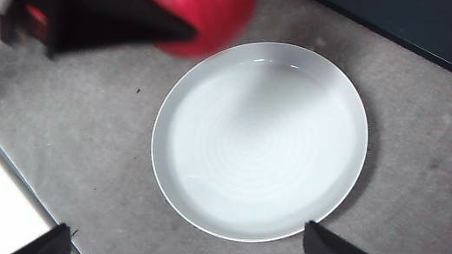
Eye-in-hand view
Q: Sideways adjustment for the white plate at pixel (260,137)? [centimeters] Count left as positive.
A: -6.5
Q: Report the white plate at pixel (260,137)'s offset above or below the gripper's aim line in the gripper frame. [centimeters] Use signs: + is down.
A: 5.2
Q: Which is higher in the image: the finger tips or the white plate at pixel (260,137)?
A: the white plate at pixel (260,137)
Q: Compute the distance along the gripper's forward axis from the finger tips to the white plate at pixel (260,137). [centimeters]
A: 22.4
